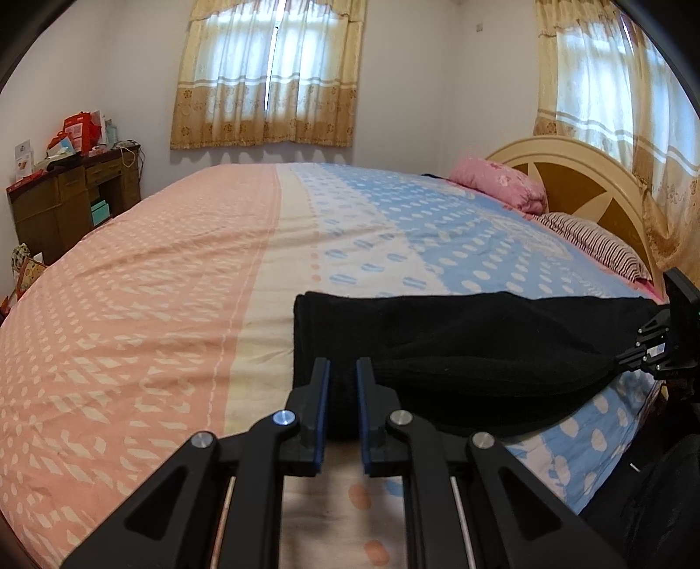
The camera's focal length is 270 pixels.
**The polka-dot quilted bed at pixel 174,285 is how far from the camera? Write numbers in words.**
Nine inches

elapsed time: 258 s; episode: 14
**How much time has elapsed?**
258 s

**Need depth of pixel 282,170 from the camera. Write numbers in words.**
Forty inches

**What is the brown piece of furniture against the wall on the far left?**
It is a wooden desk with drawers and items piled on top.

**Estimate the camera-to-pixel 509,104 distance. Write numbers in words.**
Forty-nine inches

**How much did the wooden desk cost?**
The photo can't show what the desk cost.

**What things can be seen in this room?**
Bed, pillows, black cloth, curtains, windows, desk, grippers

